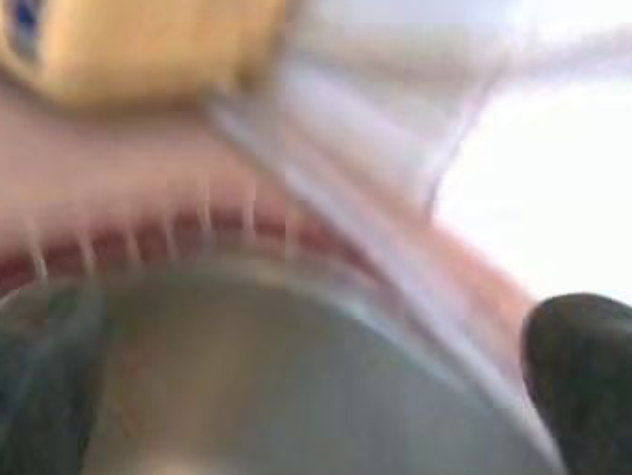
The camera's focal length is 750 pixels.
Relative to the camera, the point at column 186, row 171 sits at a depth of 32 cm.
The distance from the camera to the point at column 547, row 396 is 10 cm.
The distance separating the point at column 291, row 474 and the point at column 186, row 171 is roughly 14 cm.
Measured from the camera, the point at column 356, row 169 is 39 cm away.
The point at column 291, row 474 appears at a camera distance of 34 cm.
Along the camera's viewing axis, the point at column 43, row 128 is 30 cm out.
The distance from the camera to the point at column 52, row 28 is 27 cm.
